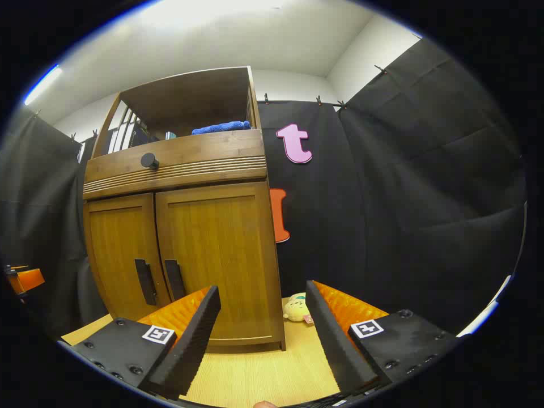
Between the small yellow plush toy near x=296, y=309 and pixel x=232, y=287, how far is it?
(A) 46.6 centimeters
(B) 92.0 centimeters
(A)
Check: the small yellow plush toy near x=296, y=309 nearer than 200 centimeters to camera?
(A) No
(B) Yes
(B)
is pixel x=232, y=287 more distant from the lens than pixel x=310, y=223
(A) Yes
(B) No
(B)
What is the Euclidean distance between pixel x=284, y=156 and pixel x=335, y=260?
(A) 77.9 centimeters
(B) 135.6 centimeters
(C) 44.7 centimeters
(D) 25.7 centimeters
(A)
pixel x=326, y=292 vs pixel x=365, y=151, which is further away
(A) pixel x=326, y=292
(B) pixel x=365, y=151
(B)
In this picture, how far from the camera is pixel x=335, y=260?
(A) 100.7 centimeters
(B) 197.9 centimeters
(A)
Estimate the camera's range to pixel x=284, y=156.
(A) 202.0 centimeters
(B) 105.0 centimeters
(B)
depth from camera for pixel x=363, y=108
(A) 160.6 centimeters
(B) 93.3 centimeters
(B)
